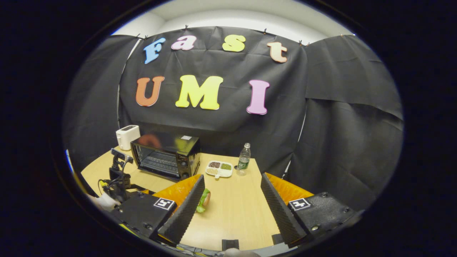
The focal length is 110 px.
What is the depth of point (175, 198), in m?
0.080
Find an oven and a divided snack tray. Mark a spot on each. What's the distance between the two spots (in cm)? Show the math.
Oven: pixel (166, 155), depth ~ 60.6 cm
Divided snack tray: pixel (219, 168), depth ~ 66.4 cm
Gap across the image ~ 33.7 cm
Depth gap = 66.4 - 60.6 = 5.8 cm
Distance = sqrt(gap across the image**2 + depth gap**2) = sqrt(33.7**2 + 5.8**2) = 34.2 cm
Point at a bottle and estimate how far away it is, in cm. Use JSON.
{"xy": [244, 157], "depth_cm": 62.8}
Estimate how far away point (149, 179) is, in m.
0.431
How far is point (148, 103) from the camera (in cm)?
80.8
